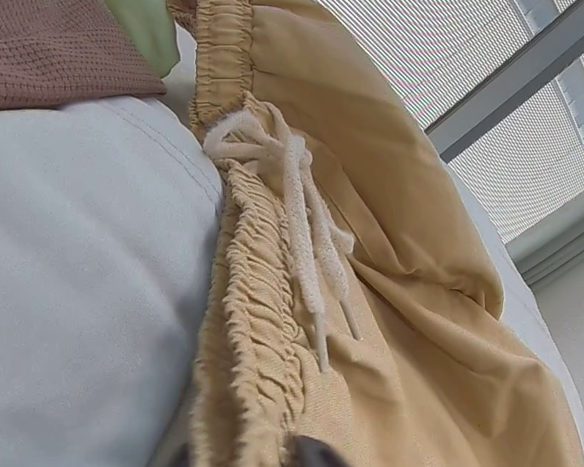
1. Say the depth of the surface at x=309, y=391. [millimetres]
Roughly 96 millimetres from the viewpoint.
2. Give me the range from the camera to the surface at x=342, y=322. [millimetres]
Estimated at 126 millimetres.
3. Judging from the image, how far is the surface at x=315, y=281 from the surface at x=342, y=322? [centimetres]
Estimated: 2.0 centimetres.
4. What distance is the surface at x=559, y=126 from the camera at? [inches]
Close to 54.6 inches.
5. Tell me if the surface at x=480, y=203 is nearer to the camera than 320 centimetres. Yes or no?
yes
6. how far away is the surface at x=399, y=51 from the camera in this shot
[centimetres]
121.3 centimetres, roughly.
